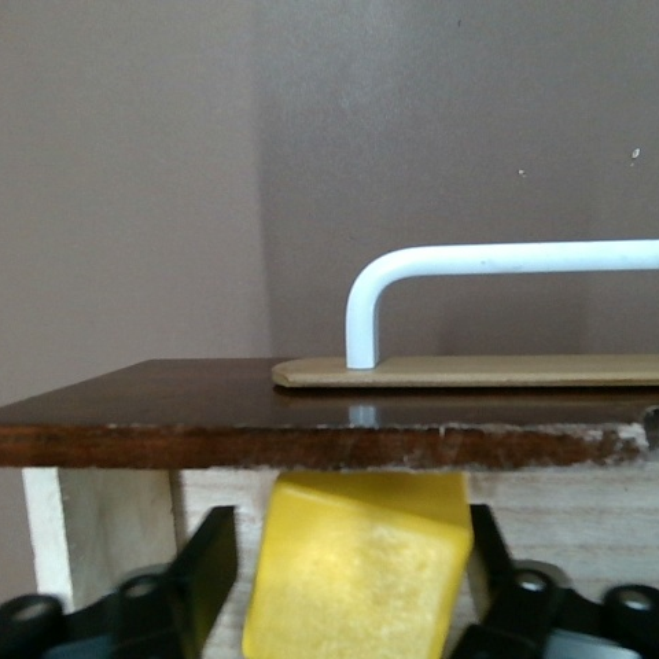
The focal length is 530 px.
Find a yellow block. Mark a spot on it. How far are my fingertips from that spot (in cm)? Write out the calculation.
Where the fingertips would meet: at (350, 525), depth ≈ 16.4 cm
Yellow block: at (364, 552), depth ≈ 12.4 cm
Forward = object depth − fingertip depth = 12.4 − 16.4 = -4.0 cm
Right of the fingertips ≈ 0.6 cm
Down from the fingertips ≈ -0.8 cm
Total distance = √(forward² + right² + down²) = √((-4.0)² + 0.6² + (-0.8)²) = 4.1 cm
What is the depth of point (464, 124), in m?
0.257
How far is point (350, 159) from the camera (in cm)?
26.5
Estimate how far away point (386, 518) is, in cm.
12.3
